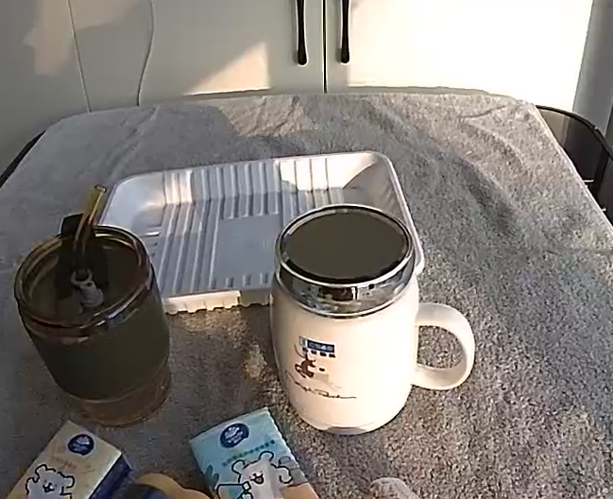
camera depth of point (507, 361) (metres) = 0.387
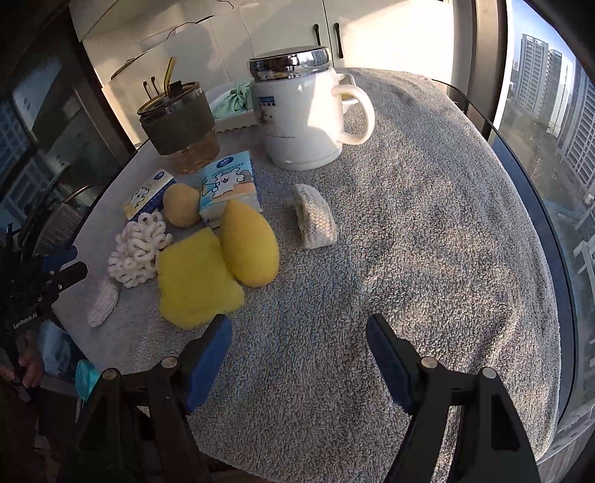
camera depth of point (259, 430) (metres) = 0.109
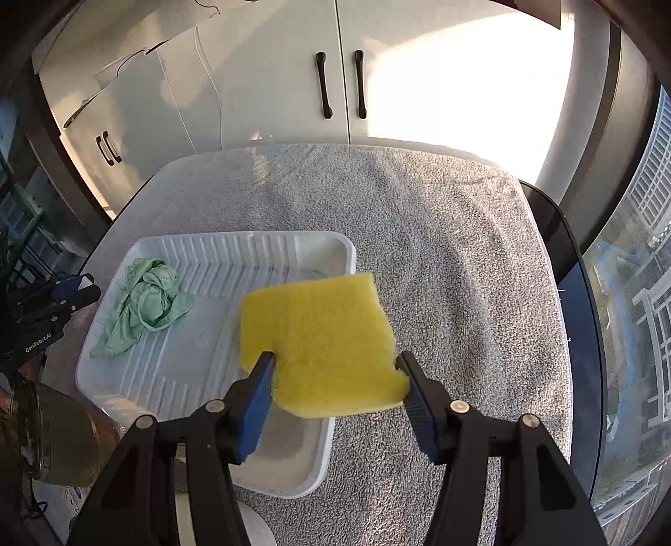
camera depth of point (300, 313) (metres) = 0.122
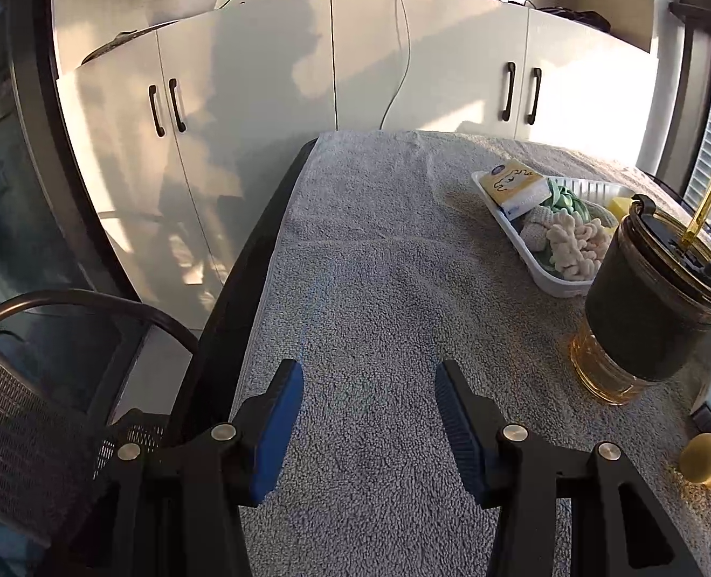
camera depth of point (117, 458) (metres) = 0.060
